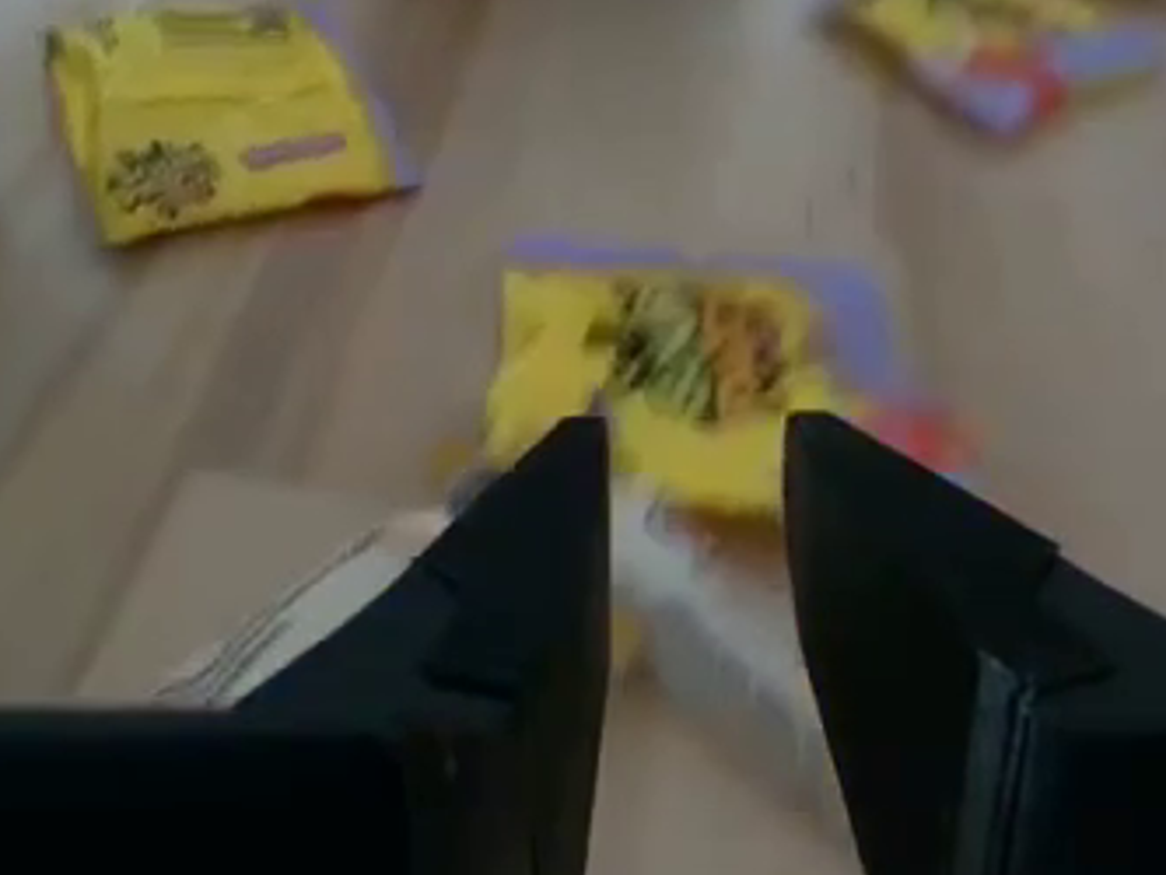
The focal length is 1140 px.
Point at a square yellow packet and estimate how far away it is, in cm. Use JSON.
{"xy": [225, 124], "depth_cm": 26.1}
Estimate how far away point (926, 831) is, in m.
0.073
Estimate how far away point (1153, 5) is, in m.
0.361
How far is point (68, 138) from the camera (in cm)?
25.3
